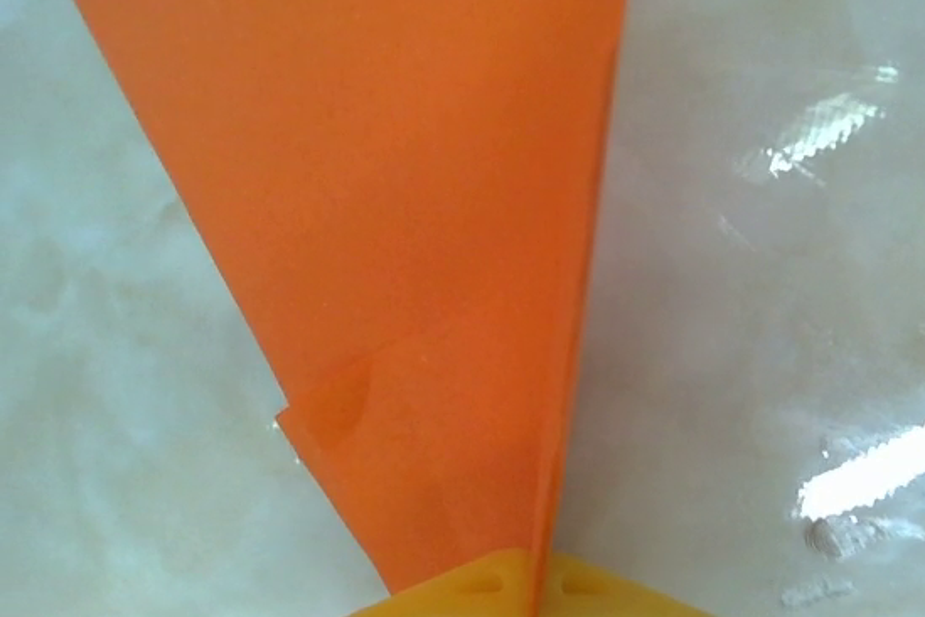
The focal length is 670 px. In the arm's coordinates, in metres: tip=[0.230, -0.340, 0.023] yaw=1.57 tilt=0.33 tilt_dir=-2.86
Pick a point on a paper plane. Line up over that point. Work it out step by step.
Paper plane: pixel (423, 219)
Going straight down, the gripper lands at: (540, 550)
Offset right in the image ~ -0.018 m
Offset up in the image ~ 0.052 m
Image right, in the arm's axes = (cos(yaw), sin(yaw)) = (cos(1.57), sin(1.57)) = (0.001, 1.000)
Image up, in the arm's axes = (-sin(yaw), cos(yaw)) = (-1.000, 0.001)
Move = offset right * image right + offset up * image up = -0.018 * (0.001, 1.000) + 0.052 * (-1.000, 0.001) = (-0.052, -0.018) m
Goal = tip + move = (0.230, -0.340) + (-0.052, -0.018) = (0.178, -0.358) m
Length of the move = sqrt((-0.052)**2 + (-0.018)**2) = 0.055 m
Already lined up (within 0.02 m)? 0.055 >= 0.02, so no
